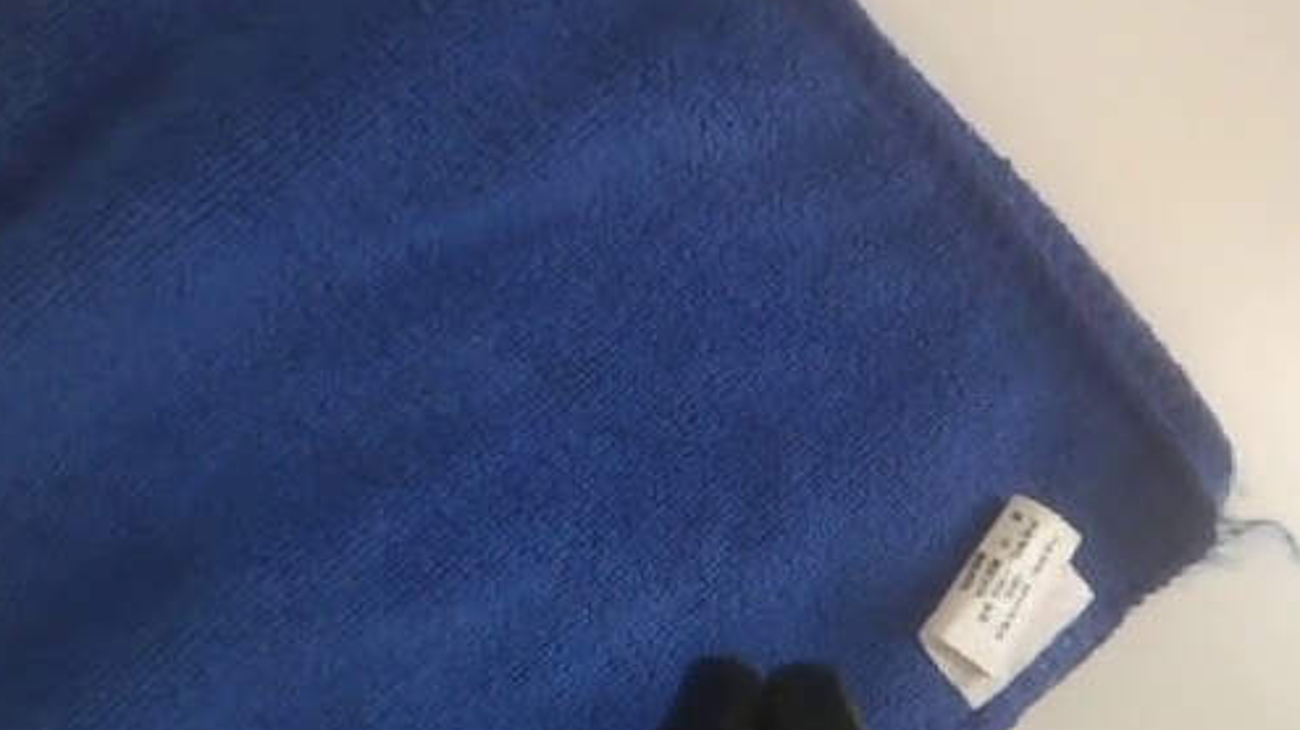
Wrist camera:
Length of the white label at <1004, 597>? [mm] 30mm
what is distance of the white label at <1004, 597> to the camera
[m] 0.198m
